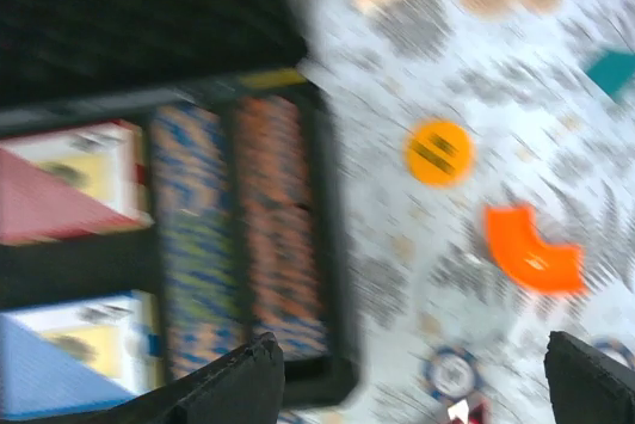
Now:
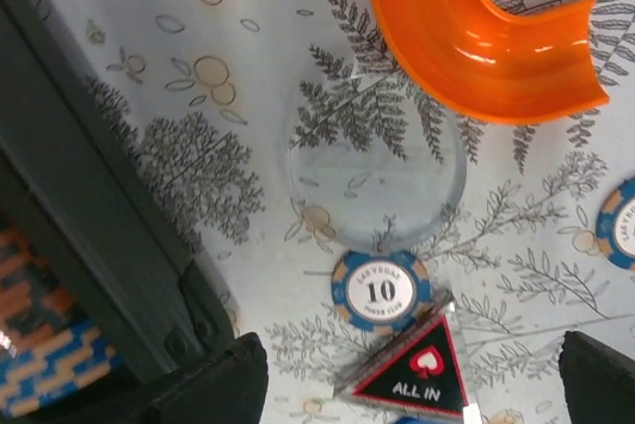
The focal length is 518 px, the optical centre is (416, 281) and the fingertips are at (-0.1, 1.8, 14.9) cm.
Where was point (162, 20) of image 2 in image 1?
[391, 219]
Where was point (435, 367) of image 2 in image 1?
out of view
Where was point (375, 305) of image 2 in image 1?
[450, 385]
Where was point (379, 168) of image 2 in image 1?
[469, 304]
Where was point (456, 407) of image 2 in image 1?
out of view
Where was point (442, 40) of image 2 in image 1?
[512, 249]
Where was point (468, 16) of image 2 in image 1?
[525, 242]
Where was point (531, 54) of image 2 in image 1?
[551, 263]
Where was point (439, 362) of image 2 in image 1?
out of view
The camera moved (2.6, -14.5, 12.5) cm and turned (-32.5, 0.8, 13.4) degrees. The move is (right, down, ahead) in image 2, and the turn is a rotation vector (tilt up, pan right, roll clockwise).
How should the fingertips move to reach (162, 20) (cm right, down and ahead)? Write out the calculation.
Same point in image 1: (391, 219)
Lens distortion: small
Without the rotation = (391, 219) rotated by (32.5, -0.8, -13.4) degrees = (317, -128)
Shift in x = 317 − 162 = 155 px
Pixels from centre = 317 − 416 = -99 px
Depth = (focal length × move right − pixels from centre × move ahead) / shift = (518 × 2.6 − (-99) × 12.5) / 155 = (1346.8 − (-1237.5)) / 155 = 2584.3 / 155 = 16.7 cm
Right of the camera = (x − centre x) × depth / focal length = (162 − 416) × 16.7 / 518 = -8.2 cm
Down from the camera = (y − centre y) × depth / focal length = (20 − 281) × 16.7 / 518 = -8.4 cm
Offset = (right, down, depth) − fingertips = (-8.2, -8.4, 16.7) − (-0.1, 1.8, 14.9) = (-8.1, -10.2, 1.8) cm
Between the fingers? no
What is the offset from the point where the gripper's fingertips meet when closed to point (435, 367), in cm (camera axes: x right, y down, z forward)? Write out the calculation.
Same point in image 1: out of view, so can't triangulate
Estimated depth ≈ 22.2 cm
Right of the camera = (x − centre x) × depth / focal length = (435 − 416) × 22.2 / 518 = 0.8 cm
Down from the camera = (y − centre y) × depth / focal length = (367 − 281) × 22.2 / 518 = 3.7 cm
Offset = (right, down, depth) − fingertips = (0.8, 3.7, 22.2) − (-0.1, 1.8, 14.9) = (0.9, 1.9, 7.3) cm
Between the fingers? no
